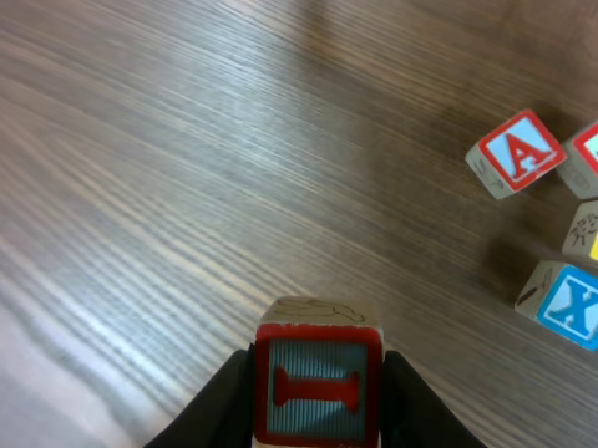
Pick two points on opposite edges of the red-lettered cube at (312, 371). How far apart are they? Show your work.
Real size ≈ 2.6 cm
Endpoints: (257, 370), (379, 374)
Size in pixels = √((379 - 257)² + (374 - 370)²) = 122 px
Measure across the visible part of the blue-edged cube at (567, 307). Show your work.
Real size ≈ 3.0 cm
Endpoints: (555, 332), (586, 272)
Size in pixels = √((586 - 555)² + (332 - 272)²) = 68 px
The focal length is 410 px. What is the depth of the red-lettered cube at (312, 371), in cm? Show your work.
Depth = focal length × real size / size in pixels = 410 × 2.6 / 122 = 8.7 cm
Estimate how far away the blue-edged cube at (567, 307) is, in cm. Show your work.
Depth = focal length × real size / size in pixels = 410 × 3.0 / 68 = 18.1 cm
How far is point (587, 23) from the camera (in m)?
0.210
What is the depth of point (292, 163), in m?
0.233
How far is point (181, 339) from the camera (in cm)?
24.1
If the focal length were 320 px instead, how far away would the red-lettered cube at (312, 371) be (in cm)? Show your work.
Depth = focal length × real size / size in pixels = 320 × 2.6 / 122 = 6.8 cm
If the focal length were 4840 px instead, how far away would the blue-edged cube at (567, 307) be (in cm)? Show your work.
Depth = focal length × real size / size in pixels = 4840 × 3.0 / 68 = 213.5 cm
